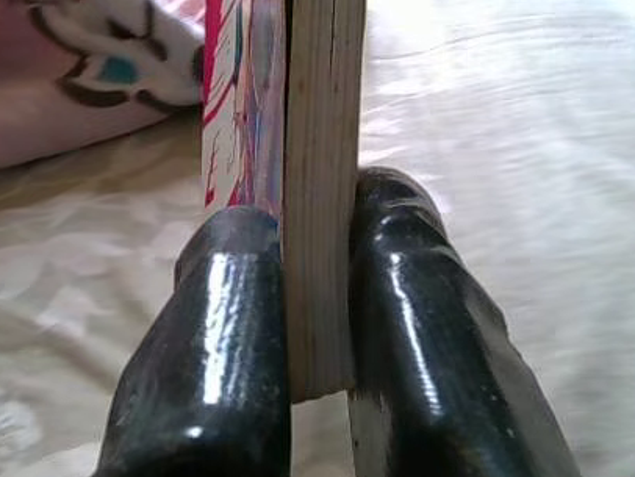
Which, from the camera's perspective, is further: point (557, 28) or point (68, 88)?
point (557, 28)

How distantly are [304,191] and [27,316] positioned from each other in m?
0.221

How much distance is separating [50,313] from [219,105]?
12.7cm

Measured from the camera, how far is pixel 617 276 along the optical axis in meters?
0.247

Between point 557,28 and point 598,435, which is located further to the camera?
point 557,28

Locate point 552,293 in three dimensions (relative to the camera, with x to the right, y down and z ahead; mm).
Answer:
(89, 21, 245)

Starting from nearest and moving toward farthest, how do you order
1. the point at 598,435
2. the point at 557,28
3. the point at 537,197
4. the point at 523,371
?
the point at 523,371 → the point at 598,435 → the point at 537,197 → the point at 557,28

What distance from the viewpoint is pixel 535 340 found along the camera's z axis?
0.756 feet

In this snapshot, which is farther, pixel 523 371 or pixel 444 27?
pixel 444 27

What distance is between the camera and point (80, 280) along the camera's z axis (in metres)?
0.272

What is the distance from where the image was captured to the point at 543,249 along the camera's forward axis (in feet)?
0.856

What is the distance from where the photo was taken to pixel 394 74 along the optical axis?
1.218 ft

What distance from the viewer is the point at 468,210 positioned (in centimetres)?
28.3

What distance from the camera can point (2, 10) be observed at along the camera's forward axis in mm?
324

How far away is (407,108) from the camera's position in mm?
345

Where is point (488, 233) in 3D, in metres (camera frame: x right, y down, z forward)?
(0.072, -0.002, 0.271)

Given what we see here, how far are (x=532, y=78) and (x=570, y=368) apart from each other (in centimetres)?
19.0

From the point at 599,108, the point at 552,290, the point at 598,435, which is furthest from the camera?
the point at 599,108

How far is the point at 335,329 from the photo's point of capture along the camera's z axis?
3.17 inches

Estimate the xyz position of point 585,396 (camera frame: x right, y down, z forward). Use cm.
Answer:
(8.8, 5.2, 21.4)

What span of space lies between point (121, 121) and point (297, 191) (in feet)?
0.917

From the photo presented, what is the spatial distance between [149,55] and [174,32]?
0.74 inches
